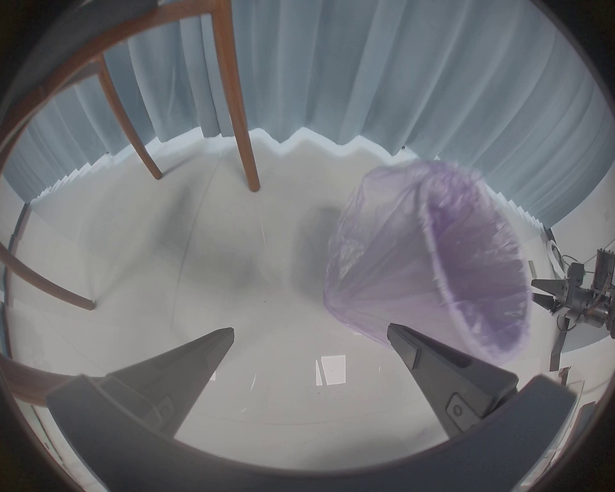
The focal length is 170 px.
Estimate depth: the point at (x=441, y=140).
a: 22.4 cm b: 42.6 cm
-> b
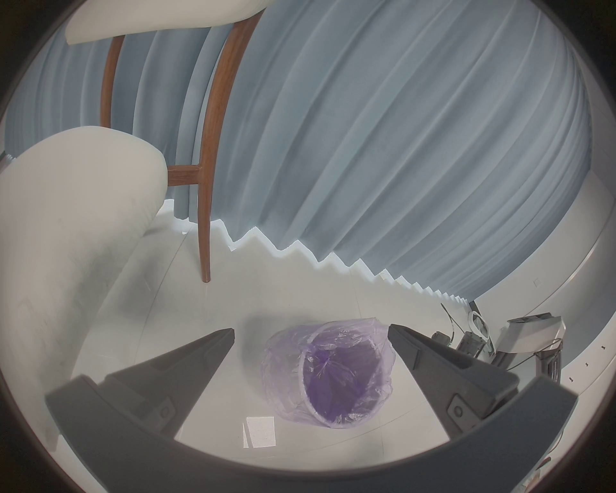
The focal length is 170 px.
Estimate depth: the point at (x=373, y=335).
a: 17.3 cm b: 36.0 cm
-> b
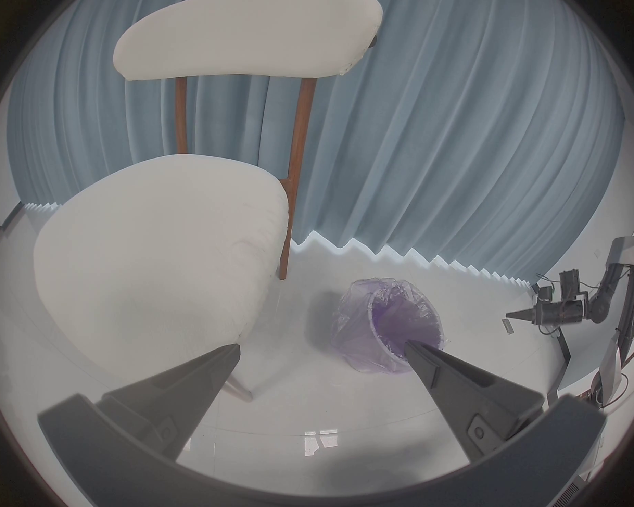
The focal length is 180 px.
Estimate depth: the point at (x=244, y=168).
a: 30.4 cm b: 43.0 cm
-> a
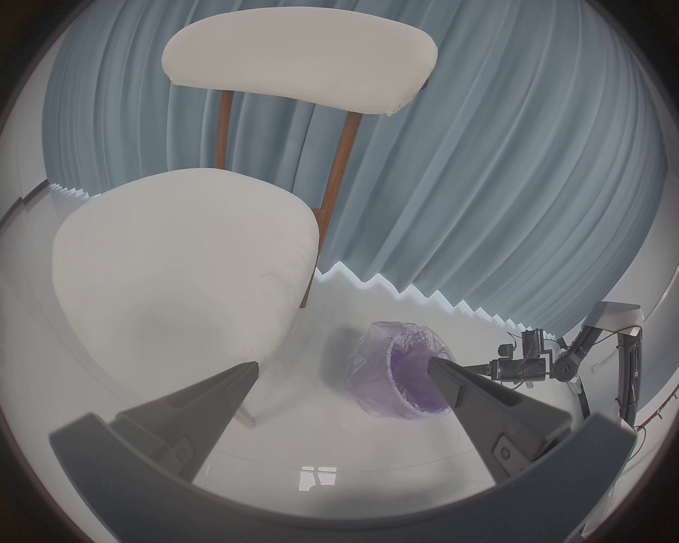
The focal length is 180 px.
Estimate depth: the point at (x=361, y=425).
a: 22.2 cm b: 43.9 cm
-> b
